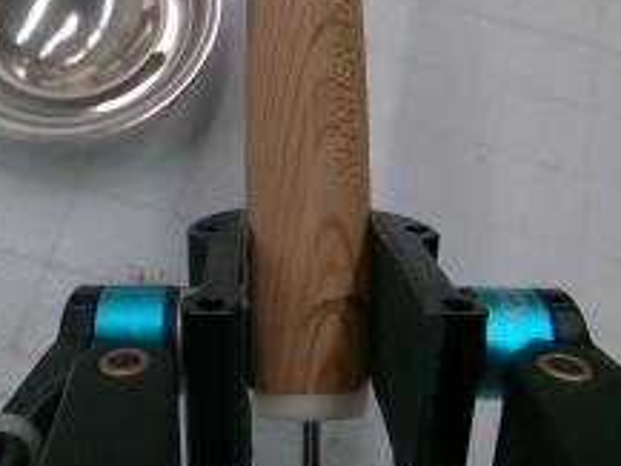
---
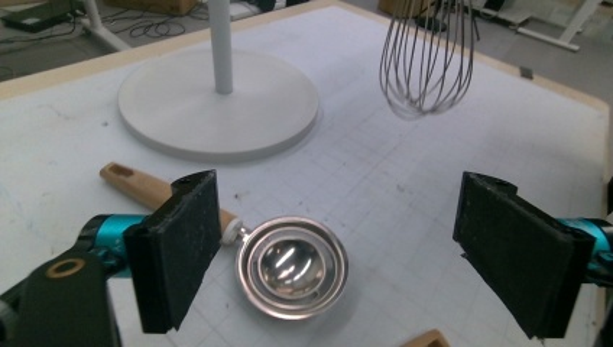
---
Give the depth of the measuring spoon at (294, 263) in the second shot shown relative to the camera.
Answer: It's 207 mm away.
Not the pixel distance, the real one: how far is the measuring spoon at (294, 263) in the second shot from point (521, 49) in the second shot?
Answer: Straight line: 2909 mm.
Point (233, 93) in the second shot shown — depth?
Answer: I'd estimate 341 mm.
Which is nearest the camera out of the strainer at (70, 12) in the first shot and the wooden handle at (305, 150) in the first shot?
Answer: the wooden handle
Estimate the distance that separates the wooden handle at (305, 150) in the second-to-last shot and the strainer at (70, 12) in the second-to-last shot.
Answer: The distance is about 91 mm.
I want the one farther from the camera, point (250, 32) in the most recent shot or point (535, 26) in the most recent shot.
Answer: The more distant is point (535, 26) in the most recent shot.
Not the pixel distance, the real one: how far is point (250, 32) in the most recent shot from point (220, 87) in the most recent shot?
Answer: About 198 mm, straight-line.
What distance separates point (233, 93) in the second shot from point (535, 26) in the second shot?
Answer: Around 3428 mm.
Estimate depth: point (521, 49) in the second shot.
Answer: Estimated at 2382 mm.
